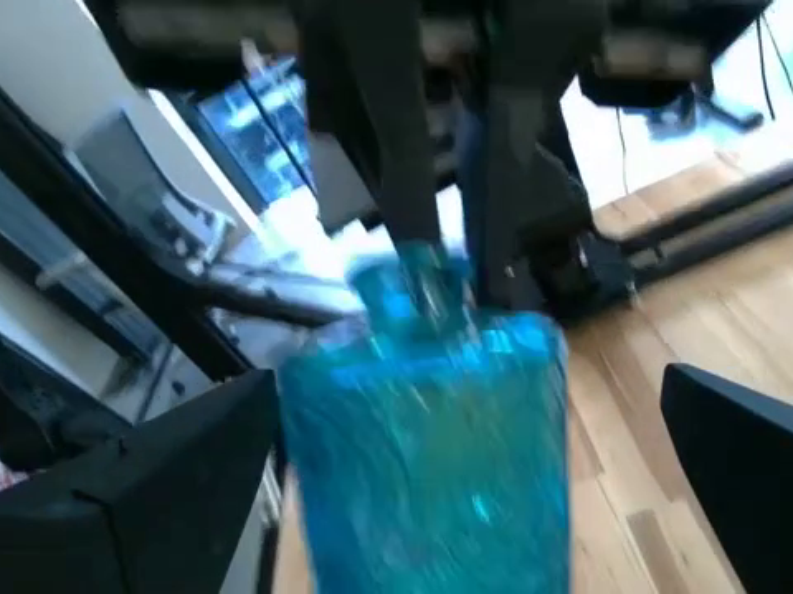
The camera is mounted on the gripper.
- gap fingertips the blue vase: 1.4 cm
